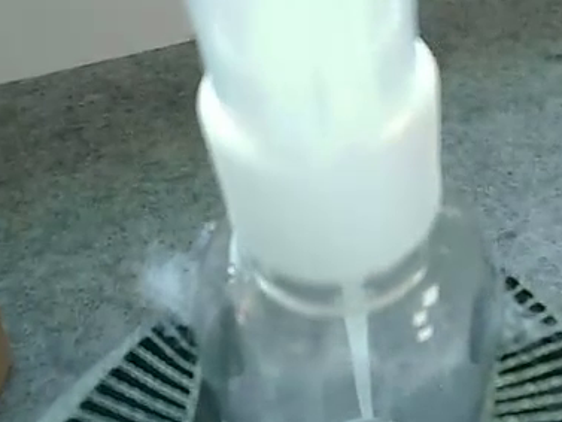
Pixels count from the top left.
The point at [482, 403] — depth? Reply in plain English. The point at [482, 403] lies at roughly 8.7 cm from the camera.
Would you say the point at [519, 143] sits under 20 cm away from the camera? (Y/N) N.
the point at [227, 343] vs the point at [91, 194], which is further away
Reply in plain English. Comparing how far the point at [227, 343] and the point at [91, 194] are from the camera, the farther is the point at [91, 194].
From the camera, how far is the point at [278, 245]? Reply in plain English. The point at [278, 245] appears at a camera distance of 8.2 cm.
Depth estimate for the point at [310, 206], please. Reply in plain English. The point at [310, 206] sits 7.7 cm from the camera.
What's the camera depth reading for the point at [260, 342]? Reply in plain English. From the lens, the point at [260, 342] is about 9.2 cm away.
